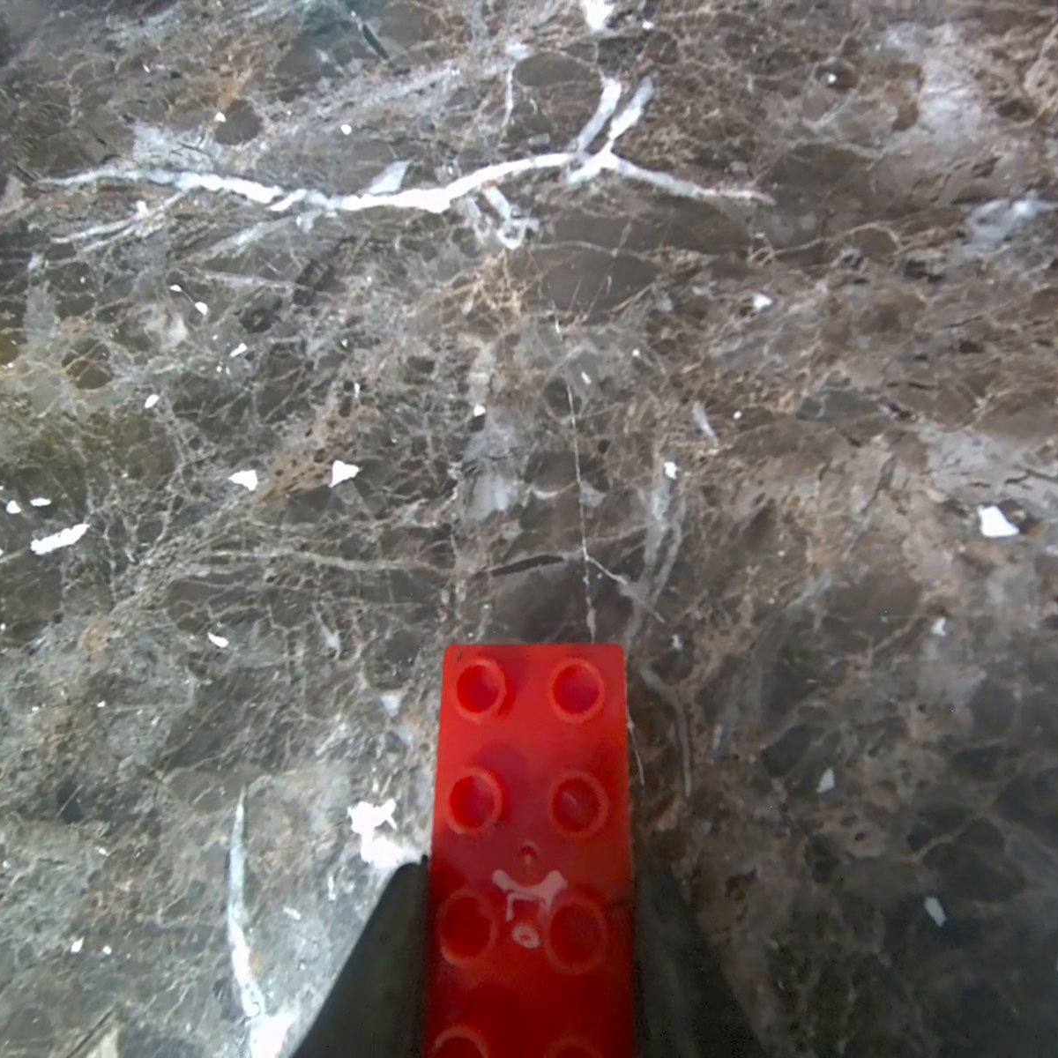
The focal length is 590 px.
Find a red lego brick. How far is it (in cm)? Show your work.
Pixel: (530, 953)
Endpoints: (432, 851), (630, 851)
Size in pixels = 630 - 432 = 198 px
Real size ≈ 3.0 cm
Distance = focal length * real size / size in pixels = 590 * 3.0 / 198 = 8.9 cm
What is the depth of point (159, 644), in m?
0.154
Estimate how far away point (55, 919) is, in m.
0.144
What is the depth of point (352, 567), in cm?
14.9
